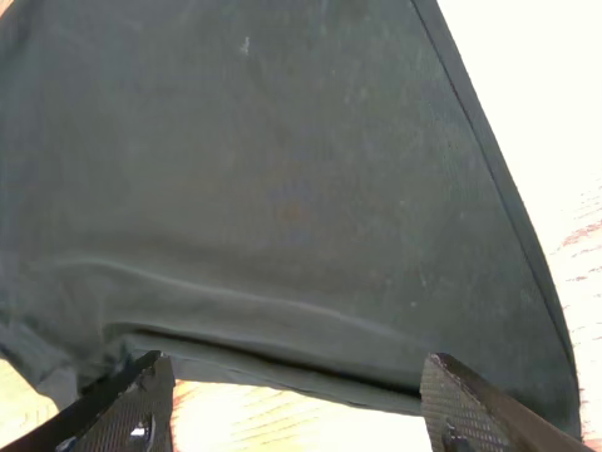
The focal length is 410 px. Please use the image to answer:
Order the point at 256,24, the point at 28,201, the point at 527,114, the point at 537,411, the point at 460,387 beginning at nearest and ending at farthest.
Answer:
the point at 460,387
the point at 527,114
the point at 537,411
the point at 256,24
the point at 28,201

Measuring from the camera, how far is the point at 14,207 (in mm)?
445

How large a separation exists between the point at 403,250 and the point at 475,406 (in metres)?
0.17

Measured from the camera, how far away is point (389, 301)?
24.9 cm

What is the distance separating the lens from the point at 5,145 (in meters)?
0.42

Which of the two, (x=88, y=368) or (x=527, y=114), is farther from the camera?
(x=88, y=368)

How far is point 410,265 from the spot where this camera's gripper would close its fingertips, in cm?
15.7

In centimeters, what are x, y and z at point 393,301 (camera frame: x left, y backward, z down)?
(-5.6, -24.8, 4.6)

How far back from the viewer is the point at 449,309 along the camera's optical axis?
23.2 cm

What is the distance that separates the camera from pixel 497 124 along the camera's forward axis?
0.662 ft

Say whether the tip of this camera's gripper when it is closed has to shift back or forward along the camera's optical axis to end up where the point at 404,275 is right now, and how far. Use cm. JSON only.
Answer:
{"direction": "forward", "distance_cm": 14.6}

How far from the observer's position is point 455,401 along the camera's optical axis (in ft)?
0.25

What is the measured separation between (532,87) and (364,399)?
209mm

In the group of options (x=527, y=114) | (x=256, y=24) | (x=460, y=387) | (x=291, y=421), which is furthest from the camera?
(x=291, y=421)

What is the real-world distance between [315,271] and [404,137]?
0.10 metres

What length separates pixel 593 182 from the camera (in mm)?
187

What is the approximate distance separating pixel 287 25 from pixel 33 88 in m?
0.28

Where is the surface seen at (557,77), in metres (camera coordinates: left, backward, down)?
(-0.117, -0.185, -0.068)

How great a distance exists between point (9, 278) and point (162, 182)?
0.30 metres

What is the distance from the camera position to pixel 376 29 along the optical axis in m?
0.22

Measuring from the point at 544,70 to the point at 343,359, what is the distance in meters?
0.20

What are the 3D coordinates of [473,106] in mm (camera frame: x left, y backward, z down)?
(-86, -204, -60)

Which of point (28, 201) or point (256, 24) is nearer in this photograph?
point (256, 24)

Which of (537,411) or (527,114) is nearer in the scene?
(527,114)

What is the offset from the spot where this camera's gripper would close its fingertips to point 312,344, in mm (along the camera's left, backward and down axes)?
(-10, -188, 48)

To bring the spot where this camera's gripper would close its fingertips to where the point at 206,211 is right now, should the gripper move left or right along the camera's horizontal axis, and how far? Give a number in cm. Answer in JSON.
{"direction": "left", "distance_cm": 7.0}

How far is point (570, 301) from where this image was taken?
0.20 metres
